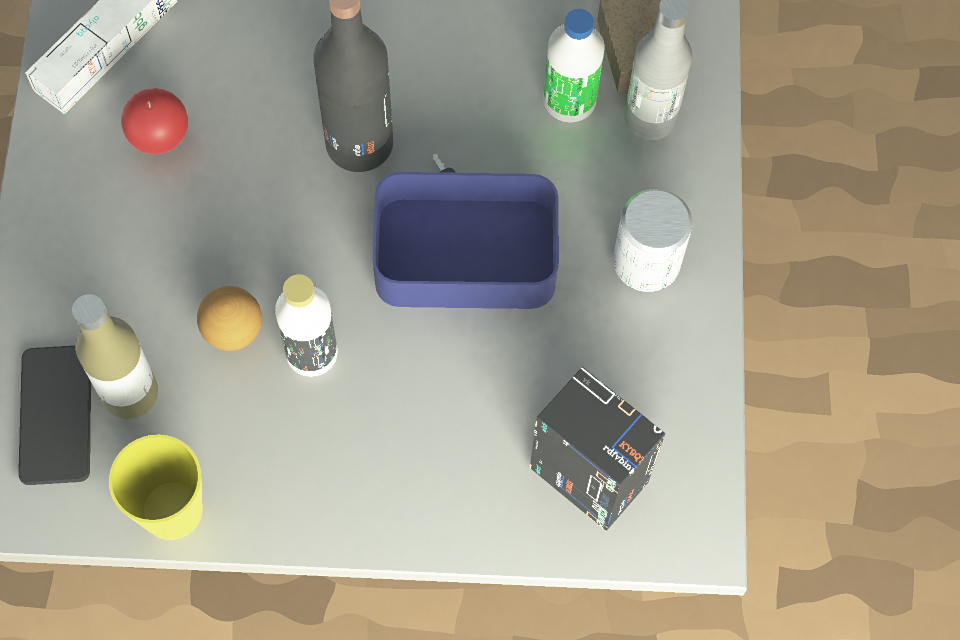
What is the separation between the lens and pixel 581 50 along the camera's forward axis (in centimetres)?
188.9

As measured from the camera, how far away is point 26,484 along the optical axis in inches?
72.57

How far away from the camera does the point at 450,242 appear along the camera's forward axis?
1.95 metres

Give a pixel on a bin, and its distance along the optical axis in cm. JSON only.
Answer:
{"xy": [466, 240], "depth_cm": 195.3}

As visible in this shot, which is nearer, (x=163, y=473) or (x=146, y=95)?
(x=163, y=473)

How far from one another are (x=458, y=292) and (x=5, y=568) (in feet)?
3.08

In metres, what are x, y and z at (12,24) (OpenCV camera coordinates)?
(-0.731, -0.462, 2.794)

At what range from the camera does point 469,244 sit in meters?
1.95

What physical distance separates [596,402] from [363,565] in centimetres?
30.6

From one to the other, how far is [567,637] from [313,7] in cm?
93.6

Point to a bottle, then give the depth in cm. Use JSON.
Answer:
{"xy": [353, 90], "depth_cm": 181.5}

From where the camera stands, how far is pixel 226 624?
8.028 feet

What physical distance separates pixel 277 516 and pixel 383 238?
32.9 centimetres

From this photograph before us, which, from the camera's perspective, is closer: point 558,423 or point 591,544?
point 558,423

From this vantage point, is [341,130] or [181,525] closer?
[181,525]

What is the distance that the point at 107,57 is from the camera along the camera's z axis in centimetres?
200.9

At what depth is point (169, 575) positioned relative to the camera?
247.1cm

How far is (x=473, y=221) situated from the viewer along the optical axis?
6.437ft

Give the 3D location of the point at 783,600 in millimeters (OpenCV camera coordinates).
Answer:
(419, 388, 2470)
